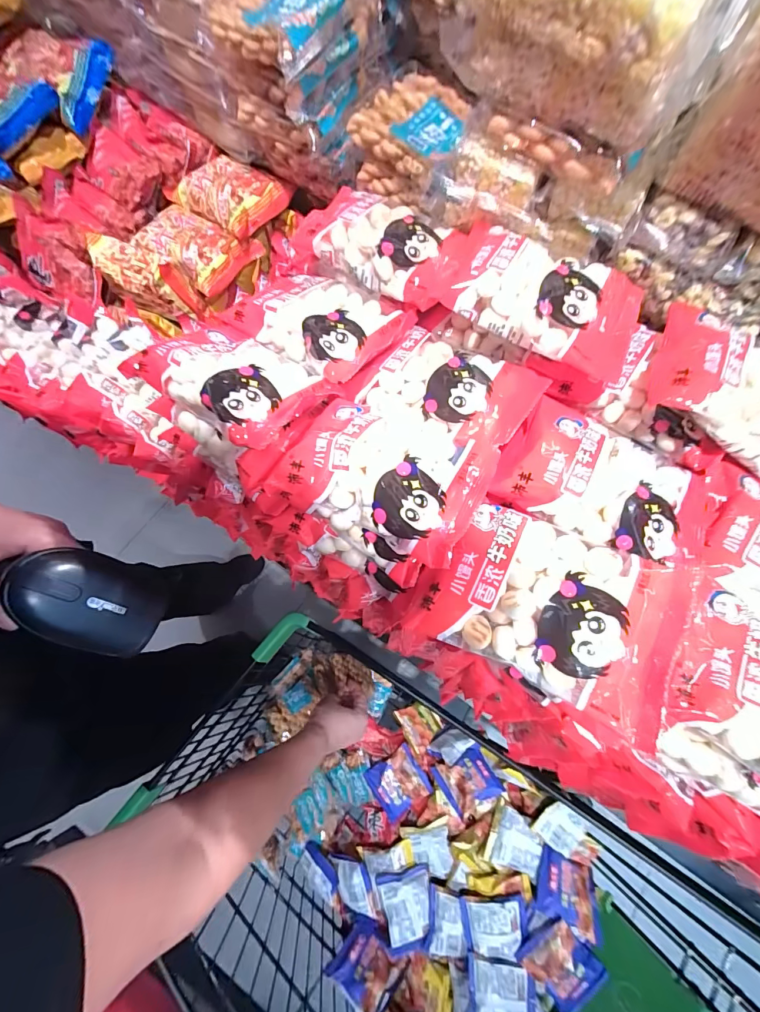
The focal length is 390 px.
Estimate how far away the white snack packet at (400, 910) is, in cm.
58.9
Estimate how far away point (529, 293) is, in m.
0.211
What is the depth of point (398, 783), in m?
0.657
